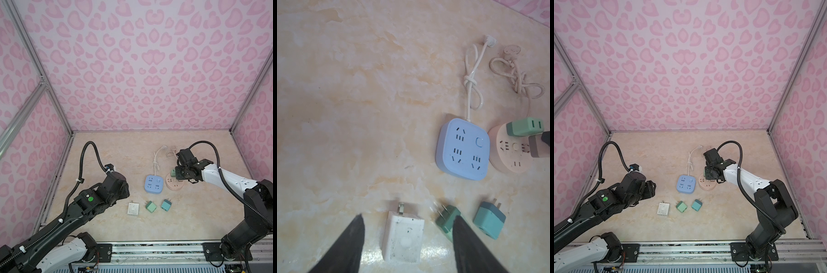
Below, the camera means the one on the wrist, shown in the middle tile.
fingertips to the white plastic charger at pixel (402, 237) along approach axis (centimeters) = 7.5
